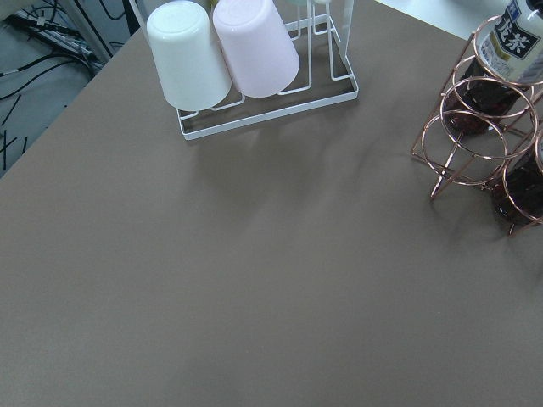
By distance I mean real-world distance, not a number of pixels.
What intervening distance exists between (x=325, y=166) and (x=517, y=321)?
25.7cm

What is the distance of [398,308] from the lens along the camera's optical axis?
1.345 feet

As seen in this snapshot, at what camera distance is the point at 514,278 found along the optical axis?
411 millimetres

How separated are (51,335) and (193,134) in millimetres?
276

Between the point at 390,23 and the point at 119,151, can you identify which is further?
the point at 390,23

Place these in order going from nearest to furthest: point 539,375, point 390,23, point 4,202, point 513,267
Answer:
point 539,375 → point 513,267 → point 4,202 → point 390,23

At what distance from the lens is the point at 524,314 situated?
1.309 ft

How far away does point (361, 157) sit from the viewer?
1.546 feet

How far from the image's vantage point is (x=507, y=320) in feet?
1.307

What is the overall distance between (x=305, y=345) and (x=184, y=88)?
286 mm

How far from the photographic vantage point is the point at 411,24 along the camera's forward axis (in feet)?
1.744

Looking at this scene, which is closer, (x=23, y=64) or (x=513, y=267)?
(x=513, y=267)

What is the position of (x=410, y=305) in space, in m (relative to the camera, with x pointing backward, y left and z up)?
(-0.410, -0.144, -0.104)

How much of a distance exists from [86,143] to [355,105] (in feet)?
1.128

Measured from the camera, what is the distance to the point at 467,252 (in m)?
0.424

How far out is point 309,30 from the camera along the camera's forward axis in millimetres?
437

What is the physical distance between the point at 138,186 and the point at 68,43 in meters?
1.218

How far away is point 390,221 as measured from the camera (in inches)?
17.40

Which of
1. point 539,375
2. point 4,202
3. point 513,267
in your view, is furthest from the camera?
point 4,202

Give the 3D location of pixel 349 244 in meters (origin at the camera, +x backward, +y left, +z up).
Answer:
(-0.437, -0.085, -0.043)

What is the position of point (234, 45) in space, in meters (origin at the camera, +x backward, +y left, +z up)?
(-0.360, 0.034, 0.147)

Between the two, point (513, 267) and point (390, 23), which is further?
point (390, 23)

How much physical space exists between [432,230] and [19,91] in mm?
1547
